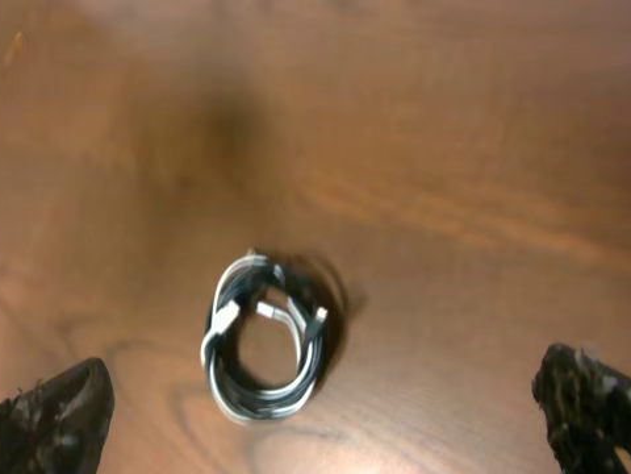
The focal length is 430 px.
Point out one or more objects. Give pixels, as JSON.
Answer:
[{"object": "cables", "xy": [264, 403]}]

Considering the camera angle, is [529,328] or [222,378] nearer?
[529,328]

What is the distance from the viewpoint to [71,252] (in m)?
0.558

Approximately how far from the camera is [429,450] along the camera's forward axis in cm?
31.2

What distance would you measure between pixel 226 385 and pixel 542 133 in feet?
1.121

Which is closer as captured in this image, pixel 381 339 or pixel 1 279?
pixel 381 339

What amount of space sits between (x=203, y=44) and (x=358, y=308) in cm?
42.0

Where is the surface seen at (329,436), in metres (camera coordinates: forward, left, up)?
(0.346, -0.011, -0.162)

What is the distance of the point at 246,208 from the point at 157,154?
17.3cm

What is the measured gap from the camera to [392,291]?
1.175 feet

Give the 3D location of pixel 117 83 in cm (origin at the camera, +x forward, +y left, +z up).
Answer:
(62.6, 29.4, 22.7)

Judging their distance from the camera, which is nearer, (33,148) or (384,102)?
(384,102)

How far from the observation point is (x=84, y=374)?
0.279 ft

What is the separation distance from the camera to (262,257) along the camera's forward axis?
0.410m

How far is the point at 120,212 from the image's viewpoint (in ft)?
1.765

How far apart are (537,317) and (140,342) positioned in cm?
38.7

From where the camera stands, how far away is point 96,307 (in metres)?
0.507

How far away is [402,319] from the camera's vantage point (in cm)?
34.8
